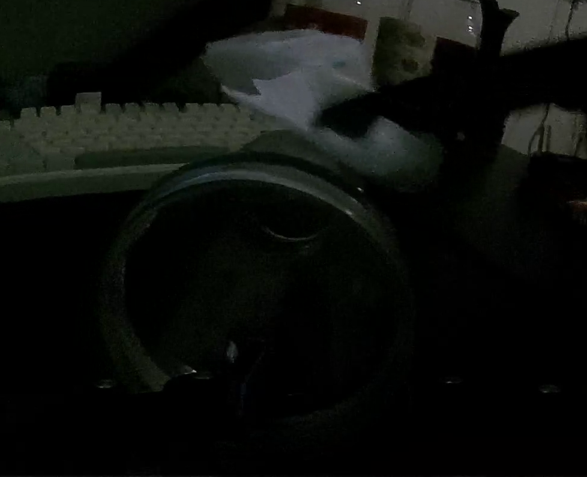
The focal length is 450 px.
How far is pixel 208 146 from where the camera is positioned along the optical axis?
341 mm

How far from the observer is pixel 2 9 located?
0.39m

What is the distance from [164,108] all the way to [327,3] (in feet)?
1.06

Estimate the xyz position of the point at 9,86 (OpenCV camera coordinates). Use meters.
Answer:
(-0.280, -0.150, 0.360)

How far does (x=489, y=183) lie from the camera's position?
49.3 centimetres

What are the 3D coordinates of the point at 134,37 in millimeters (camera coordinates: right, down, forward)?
(-202, -252, 502)

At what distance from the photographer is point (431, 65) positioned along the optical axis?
598 mm

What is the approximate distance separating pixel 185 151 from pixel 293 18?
0.34 meters

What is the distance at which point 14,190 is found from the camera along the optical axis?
251mm

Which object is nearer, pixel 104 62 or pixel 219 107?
pixel 219 107

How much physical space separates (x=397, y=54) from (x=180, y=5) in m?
0.29

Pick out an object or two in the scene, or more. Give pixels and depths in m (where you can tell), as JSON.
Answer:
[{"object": "crumpled white tissue", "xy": [296, 77]}, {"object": "round clear container", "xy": [126, 306]}, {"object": "pale keyboard", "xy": [111, 137], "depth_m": 0.319}]

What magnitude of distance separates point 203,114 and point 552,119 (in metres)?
0.96

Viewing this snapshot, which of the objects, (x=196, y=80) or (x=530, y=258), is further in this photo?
(x=196, y=80)

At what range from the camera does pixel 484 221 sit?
370 mm

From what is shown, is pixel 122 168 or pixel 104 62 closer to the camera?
pixel 122 168

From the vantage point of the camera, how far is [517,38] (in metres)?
0.87

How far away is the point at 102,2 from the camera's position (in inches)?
18.05
